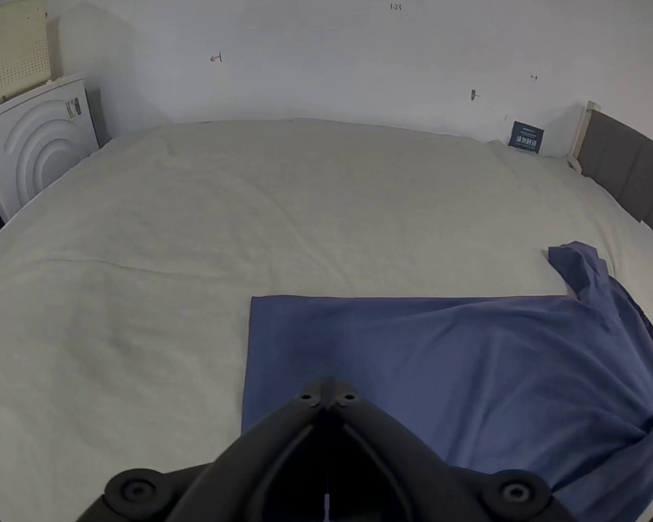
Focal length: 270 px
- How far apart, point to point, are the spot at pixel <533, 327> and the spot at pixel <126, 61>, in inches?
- ~59.9 inches.
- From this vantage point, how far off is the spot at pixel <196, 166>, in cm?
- ~53.0 centimetres.
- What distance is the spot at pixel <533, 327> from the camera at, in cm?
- ~25.8 centimetres.
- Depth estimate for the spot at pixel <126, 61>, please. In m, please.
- ~0.742 metres.
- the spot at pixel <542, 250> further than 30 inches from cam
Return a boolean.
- False
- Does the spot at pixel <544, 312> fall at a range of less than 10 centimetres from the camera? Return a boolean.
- False
